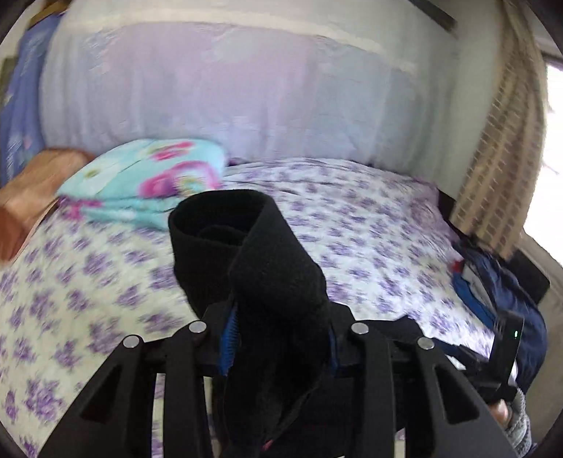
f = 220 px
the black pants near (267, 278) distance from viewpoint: 8.8 cm
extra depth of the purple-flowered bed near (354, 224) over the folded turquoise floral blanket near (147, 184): 30.6 cm
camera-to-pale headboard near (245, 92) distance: 69.6 cm
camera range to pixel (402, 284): 50.3 cm
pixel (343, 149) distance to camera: 82.7 cm
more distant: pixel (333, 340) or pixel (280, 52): Pixel (280, 52)
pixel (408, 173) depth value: 94.9 cm
